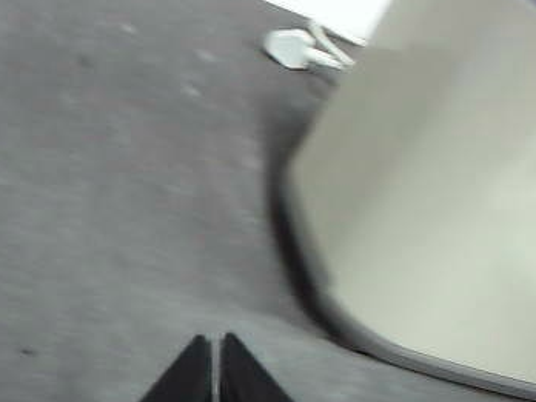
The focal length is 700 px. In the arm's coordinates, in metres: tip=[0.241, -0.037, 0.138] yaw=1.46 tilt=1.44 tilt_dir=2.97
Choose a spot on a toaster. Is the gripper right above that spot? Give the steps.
Toaster: pixel (513, 216)
Spot straight below the gripper: below the picture
Offset right in the picture ≈ 0.130 m
Offset up in the picture ≈ 0.143 m
Picture right, in the arm's axes = (cos(yaw), sin(yaw)) = (cos(1.46), sin(1.46)) = (0.111, 0.994)
Picture up, in the arm's axes = (-sin(yaw), cos(yaw)) = (-0.994, 0.111)
Move = offset right × picture right + offset up × picture up = 0.130 × (0.111, 0.994) + 0.143 × (-0.994, 0.111) = (-0.128, 0.145) m
Goal = tip + move = (0.241, -0.037) + (-0.128, 0.145) = (0.113, 0.108) m
Distance to move = √((-0.128)² + 0.145²) = 0.193 m
Lined up (within 0.02 m)? 0.193 ≥ 0.02, so no
